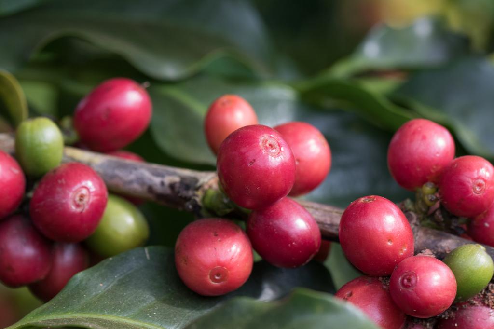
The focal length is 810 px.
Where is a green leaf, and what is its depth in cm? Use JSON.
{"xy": [156, 294], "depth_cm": 13.9}
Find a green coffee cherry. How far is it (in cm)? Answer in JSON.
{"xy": [119, 228], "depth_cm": 15.4}
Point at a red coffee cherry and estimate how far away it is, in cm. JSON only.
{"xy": [255, 167], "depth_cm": 12.8}
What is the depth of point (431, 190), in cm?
14.0
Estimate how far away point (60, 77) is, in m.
0.207
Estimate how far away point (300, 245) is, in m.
0.135
